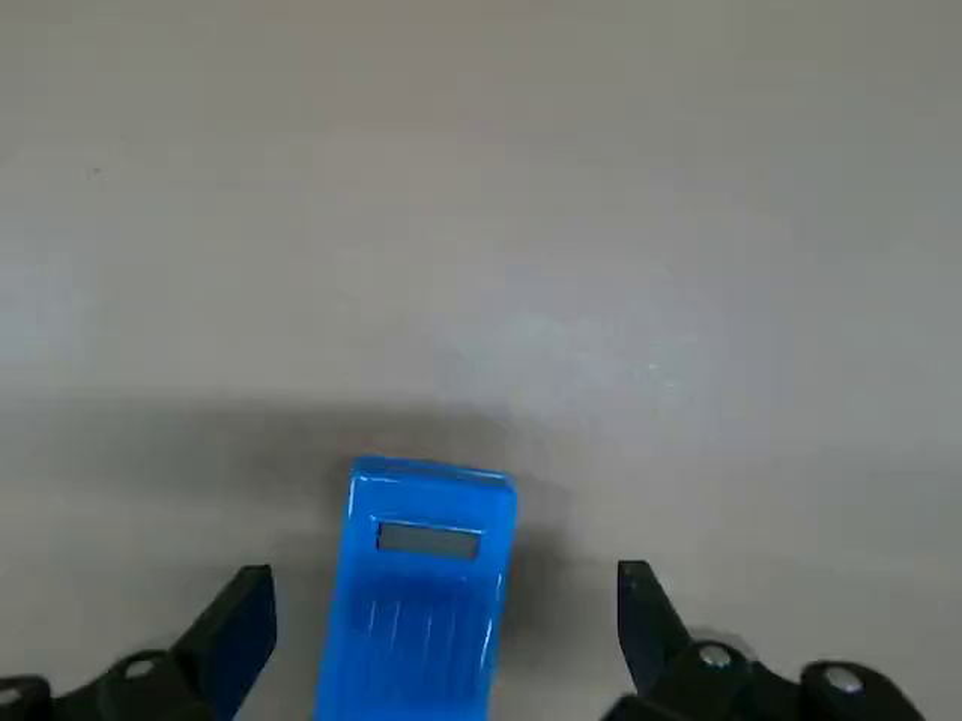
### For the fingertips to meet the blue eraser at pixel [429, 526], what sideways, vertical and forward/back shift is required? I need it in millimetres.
8 millimeters left / 4 millimeters up / 18 millimeters forward

